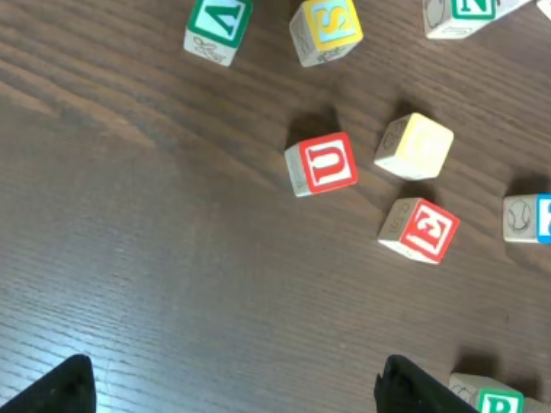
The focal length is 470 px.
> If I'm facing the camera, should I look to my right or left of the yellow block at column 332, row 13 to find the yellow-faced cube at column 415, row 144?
Left
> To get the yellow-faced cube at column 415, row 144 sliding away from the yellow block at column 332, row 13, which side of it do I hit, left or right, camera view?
Left
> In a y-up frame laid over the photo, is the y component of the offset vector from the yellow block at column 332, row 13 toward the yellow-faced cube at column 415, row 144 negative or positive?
Negative
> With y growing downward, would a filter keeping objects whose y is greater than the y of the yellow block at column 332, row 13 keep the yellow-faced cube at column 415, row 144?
Yes
